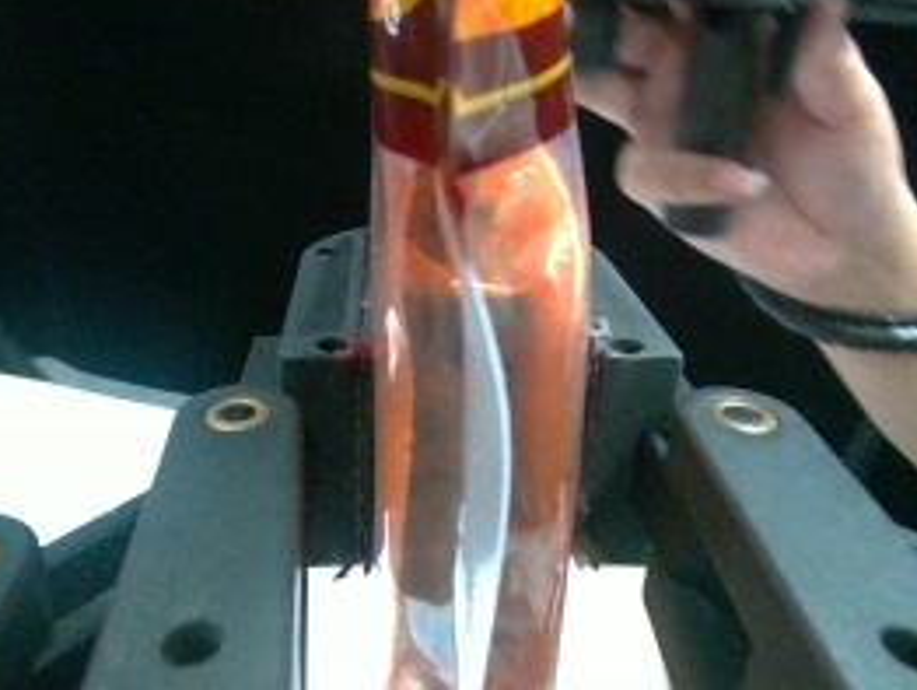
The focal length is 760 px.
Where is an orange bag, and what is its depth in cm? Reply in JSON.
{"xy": [481, 239], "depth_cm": 7.1}
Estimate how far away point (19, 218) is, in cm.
138.7
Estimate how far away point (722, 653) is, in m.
0.070
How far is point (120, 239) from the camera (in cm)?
134.3
